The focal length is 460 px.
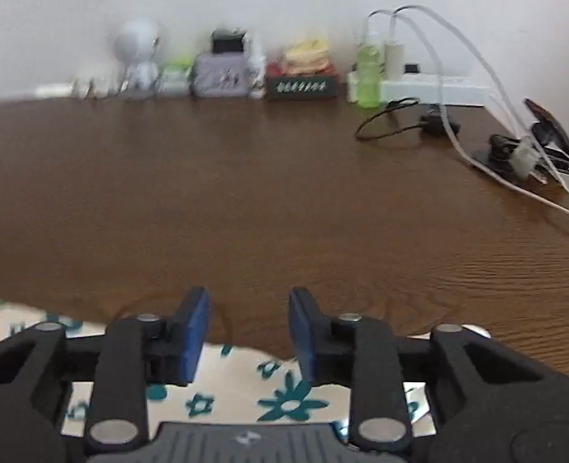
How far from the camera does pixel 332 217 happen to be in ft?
0.99

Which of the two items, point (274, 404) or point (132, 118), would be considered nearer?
point (274, 404)

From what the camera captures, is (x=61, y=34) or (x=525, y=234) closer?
(x=525, y=234)

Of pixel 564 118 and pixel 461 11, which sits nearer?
pixel 461 11

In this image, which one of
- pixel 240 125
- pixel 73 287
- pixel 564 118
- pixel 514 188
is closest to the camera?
pixel 73 287

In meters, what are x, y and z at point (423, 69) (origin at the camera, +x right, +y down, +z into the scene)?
(0.208, -0.233, 0.623)

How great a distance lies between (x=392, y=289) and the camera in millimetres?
243

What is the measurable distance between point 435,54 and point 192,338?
0.63 meters

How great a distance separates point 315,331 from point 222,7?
712mm

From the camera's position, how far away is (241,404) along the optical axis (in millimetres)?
181

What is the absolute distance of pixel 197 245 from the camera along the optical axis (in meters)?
0.28

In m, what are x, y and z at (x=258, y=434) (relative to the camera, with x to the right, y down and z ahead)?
(-0.003, 0.028, 0.058)

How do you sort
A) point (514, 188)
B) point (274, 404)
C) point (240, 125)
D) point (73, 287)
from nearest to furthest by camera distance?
1. point (274, 404)
2. point (73, 287)
3. point (514, 188)
4. point (240, 125)

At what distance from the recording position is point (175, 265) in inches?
10.57

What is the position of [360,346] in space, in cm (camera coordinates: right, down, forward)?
(1.5, 2.2, 8.5)

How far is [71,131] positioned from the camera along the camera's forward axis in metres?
0.47

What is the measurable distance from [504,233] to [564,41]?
2.154ft

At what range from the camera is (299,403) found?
6.80 inches

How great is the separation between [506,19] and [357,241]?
0.64m

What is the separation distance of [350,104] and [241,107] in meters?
0.12

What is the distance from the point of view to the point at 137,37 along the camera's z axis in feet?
2.19

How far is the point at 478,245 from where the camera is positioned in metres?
0.27

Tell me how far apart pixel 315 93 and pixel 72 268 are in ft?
1.17
